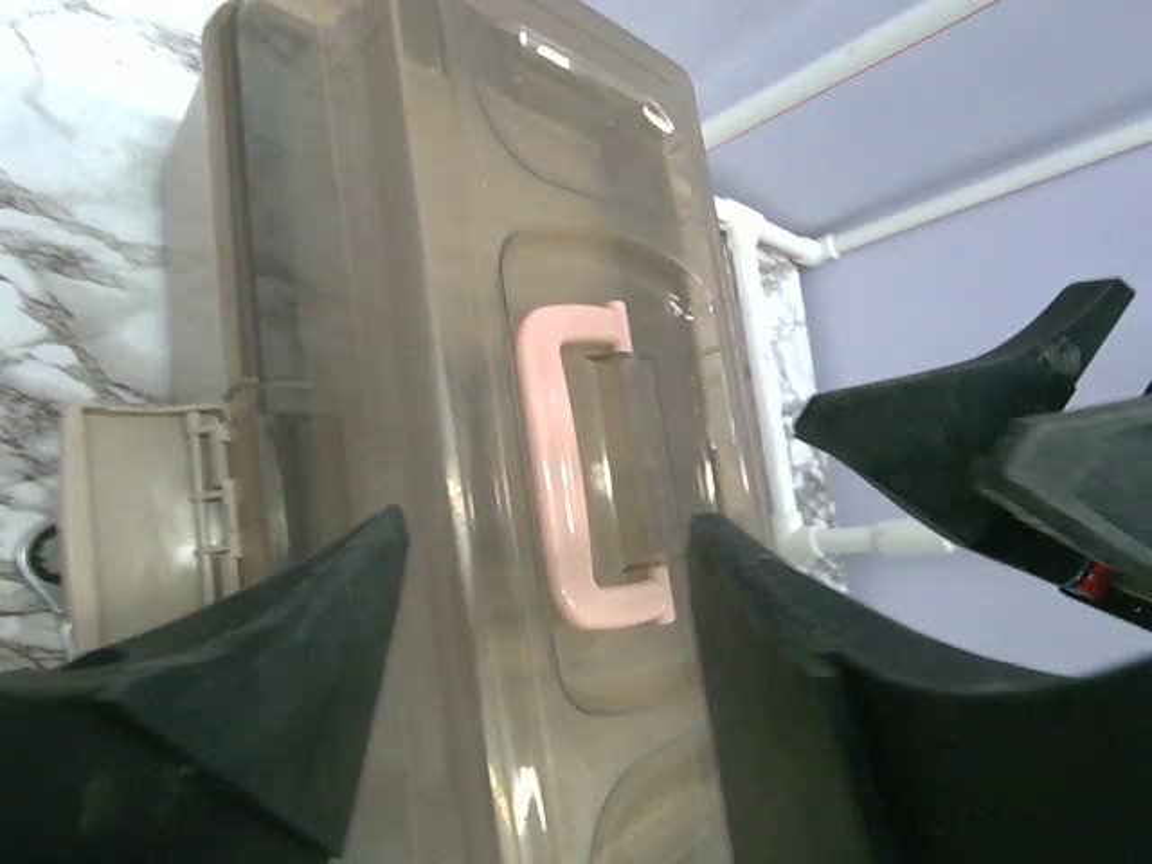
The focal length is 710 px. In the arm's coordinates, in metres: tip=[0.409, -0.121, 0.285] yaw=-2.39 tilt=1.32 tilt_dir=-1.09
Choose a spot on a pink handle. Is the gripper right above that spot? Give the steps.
Pink handle: at (594, 607)
Spot straight below the gripper: (393, 560)
Error right in the image ≈ 0.072 m
Error up in the image ≈ -0.007 m
Image right, in the arm's axes = (cos(yaw), sin(yaw)) = (cos(-2.39), sin(-2.39)) = (-0.731, -0.683)
Image up, in the arm's axes = (-sin(yaw), cos(yaw)) = (0.683, -0.731)
Move = error right * image right + error up * image up = 0.072 * (-0.731, -0.683) + (-0.007) * (0.683, -0.731) = (-0.057, -0.044) m
Target = tip + move = (0.409, -0.121) + (-0.057, -0.044) = (0.352, -0.165) m
Length of the move = sqrt((-0.057)^2 + (-0.044)^2) = 0.072 m
Lined up (within 0.02 m)? 0.072 >= 0.02, so no
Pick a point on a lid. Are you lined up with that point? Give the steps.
Lid: at (477, 310)
Spot straight below the gripper: (393, 560)
Error right in the image ≈ 0.022 m
Error up in the image ≈ 0.084 m
Image right, in the arm's axes = (cos(yaw), sin(yaw)) = (cos(-2.39), sin(-2.39)) = (-0.731, -0.683)
Image up, in the arm's axes = (-sin(yaw), cos(yaw)) = (0.683, -0.731)
Move = error right * image right + error up * image up = 0.022 * (-0.731, -0.683) + 0.084 * (0.683, -0.731) = (0.041, -0.076) m
Target = tip + move = (0.409, -0.121) + (0.041, -0.076) = (0.450, -0.197) m
Length of the move = sqrt(0.041^2 + (-0.076)^2) = 0.086 m
Lined up (within 0.02 m)? 0.086 >= 0.02, so no
